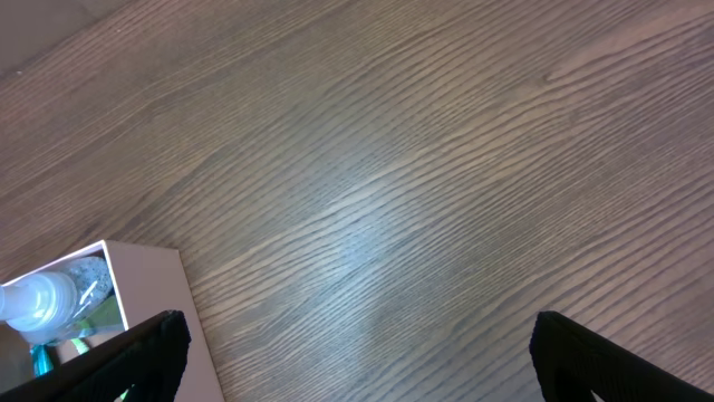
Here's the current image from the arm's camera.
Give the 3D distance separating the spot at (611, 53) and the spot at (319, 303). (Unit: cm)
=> 41 cm.
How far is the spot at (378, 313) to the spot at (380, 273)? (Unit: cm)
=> 4 cm.
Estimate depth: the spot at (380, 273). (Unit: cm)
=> 36 cm.
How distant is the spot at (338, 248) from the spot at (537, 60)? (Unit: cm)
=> 30 cm.
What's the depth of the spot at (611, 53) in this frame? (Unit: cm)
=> 39 cm.
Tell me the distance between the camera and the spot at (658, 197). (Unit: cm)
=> 35 cm.
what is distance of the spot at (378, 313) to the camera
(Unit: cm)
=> 35 cm.
